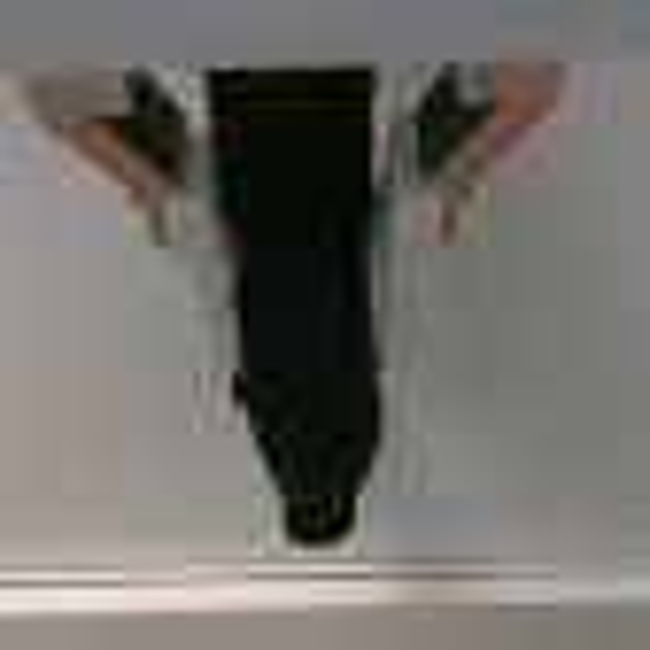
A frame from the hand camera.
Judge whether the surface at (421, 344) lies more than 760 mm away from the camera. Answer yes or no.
No.
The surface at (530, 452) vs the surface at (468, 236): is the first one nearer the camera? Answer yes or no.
No.
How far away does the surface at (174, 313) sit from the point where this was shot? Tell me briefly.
In this image, the depth of the surface at (174, 313) is roughly 456 mm.
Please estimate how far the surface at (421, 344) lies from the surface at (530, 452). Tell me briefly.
Between the surface at (421, 344) and the surface at (530, 452), the distance is 106 mm.
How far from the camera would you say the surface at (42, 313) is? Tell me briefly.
Relative to the camera, the surface at (42, 313) sits at a depth of 459 mm.
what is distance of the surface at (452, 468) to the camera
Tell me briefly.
The surface at (452, 468) has a depth from the camera of 510 mm.
